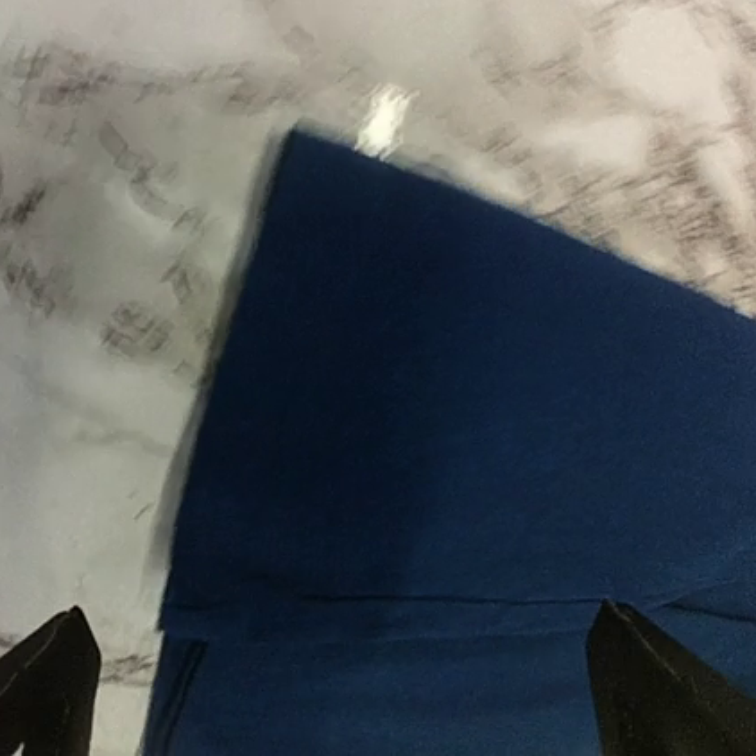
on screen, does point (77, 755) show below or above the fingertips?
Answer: below
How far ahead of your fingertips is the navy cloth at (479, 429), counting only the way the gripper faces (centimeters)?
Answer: 7.3
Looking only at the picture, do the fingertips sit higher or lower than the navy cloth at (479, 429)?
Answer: lower
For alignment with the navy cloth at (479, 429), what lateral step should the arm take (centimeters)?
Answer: right: 3.7
